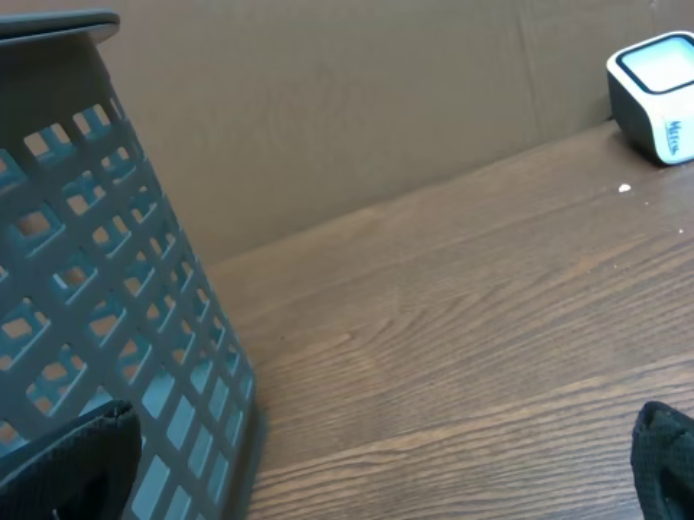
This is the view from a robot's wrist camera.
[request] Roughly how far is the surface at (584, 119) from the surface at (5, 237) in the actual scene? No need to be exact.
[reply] 59 centimetres.
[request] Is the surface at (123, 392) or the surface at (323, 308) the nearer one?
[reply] The surface at (123, 392).
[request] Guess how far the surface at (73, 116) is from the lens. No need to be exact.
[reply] 22 centimetres.
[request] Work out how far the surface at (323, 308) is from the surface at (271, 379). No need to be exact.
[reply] 9 centimetres.
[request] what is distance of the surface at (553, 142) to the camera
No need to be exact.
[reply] 56 centimetres.
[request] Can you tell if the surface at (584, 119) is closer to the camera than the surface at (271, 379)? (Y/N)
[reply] N.
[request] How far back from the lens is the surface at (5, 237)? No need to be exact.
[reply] 17 centimetres.
